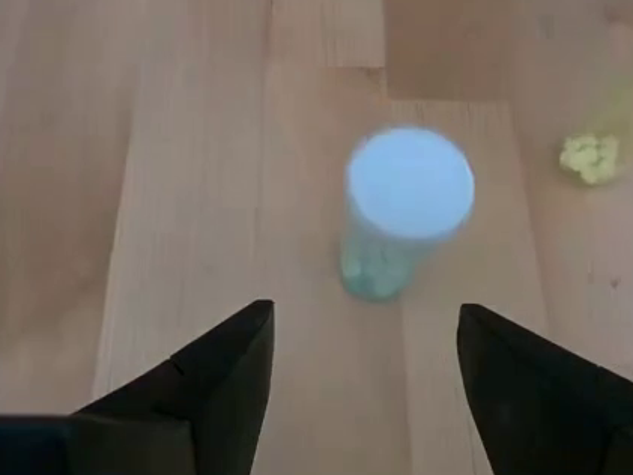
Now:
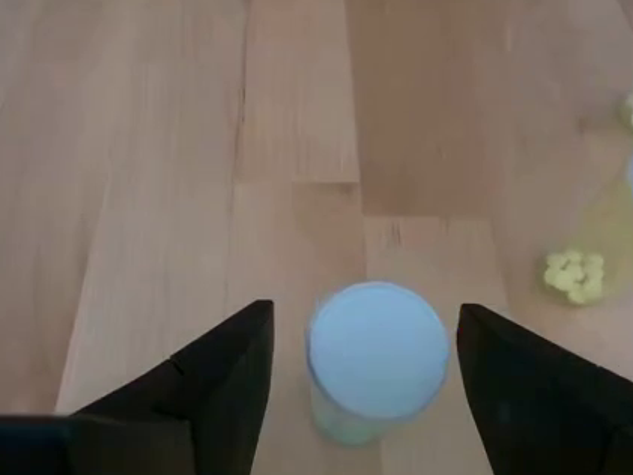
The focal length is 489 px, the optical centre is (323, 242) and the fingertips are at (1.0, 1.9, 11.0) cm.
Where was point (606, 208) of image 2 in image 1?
[626, 83]
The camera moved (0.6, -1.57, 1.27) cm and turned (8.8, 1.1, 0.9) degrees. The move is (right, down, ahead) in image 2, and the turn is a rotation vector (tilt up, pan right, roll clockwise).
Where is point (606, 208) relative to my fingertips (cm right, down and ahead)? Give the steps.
In image 1: (626, 83)
Lens distortion: small
Corrected for the turn = (626, 83) rotated by (-8.8, -1.1, -0.9) degrees = (600, 160)
Disparity in y = 160 - 208 = -48 px
Pixels from centre = 160 - 242 = -82 px
Depth = (focal length · move down - pixels from centre · move ahead) / disparity = (489 · (-1.57) - (-82) · 1.27) / (-48) = (-767.73 - (-104.14)) / (-48) = -663.59 / (-48) = 13.8 cm
Right of the camera = (x - centre x) · depth / focal length = (606 - 323) · 13.8 / 489 = 8.0 cm
Down from the camera = (y - centre y) · depth / focal length = (208 - 242) · 13.8 / 489 = -1.0 cm
Offset = (right, down, depth) - fingertips = (8.0, -1.0, 13.8) - (1.0, 1.9, 11.0) = (7.0, -2.9, 2.8) cm
If I closed now, would that point be between the fingertips? no
